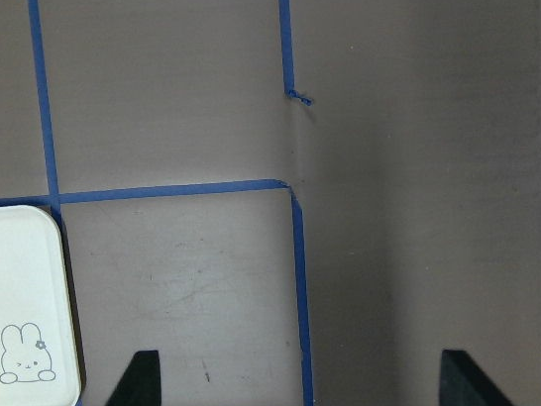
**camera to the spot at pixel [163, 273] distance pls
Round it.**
Approx. 46cm.

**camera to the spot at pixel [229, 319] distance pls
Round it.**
Approx. 47cm.

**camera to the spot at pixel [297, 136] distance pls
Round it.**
Approx. 45cm.

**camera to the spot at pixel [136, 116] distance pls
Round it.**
Approx. 45cm.

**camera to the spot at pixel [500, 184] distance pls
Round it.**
Approx. 45cm.

